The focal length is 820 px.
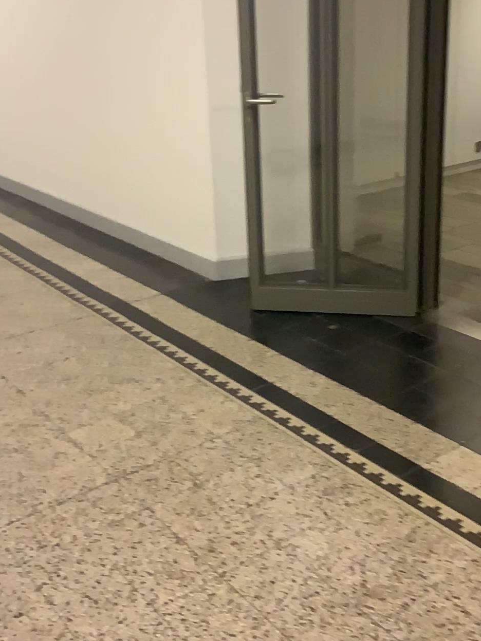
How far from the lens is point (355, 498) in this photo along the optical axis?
8.45ft

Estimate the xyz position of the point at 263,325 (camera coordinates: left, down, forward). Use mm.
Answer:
(-108, 23, 3892)

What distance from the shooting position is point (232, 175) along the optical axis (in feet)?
14.3

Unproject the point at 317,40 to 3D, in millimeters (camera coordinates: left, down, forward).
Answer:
(-350, -1280, 3666)

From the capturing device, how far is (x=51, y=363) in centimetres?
361

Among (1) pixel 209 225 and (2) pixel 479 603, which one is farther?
(1) pixel 209 225

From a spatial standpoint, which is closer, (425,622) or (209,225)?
(425,622)

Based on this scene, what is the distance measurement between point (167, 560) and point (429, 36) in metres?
2.41

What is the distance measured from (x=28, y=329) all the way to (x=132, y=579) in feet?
6.42

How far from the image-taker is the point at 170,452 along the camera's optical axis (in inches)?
113

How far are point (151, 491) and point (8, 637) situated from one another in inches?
26.3

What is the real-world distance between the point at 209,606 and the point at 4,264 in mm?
3249

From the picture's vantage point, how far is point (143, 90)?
15.3ft

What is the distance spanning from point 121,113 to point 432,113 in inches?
82.3

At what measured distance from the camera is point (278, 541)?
7.88 ft

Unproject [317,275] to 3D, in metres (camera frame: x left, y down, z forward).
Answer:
(-0.38, -0.22, 4.11)

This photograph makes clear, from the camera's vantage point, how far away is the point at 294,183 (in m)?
4.39

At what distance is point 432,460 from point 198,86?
7.88ft

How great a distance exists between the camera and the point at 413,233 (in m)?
3.80

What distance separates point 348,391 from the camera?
10.7 ft
